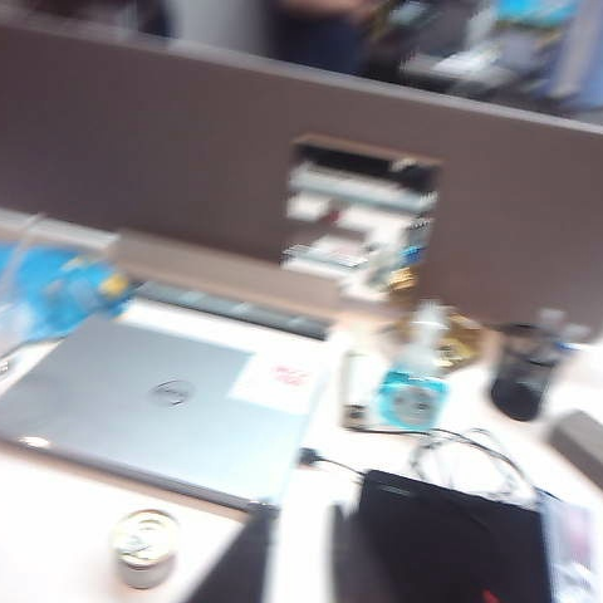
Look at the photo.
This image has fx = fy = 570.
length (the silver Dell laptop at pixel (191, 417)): 12.6 inches
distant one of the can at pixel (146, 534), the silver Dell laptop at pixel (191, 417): the silver Dell laptop
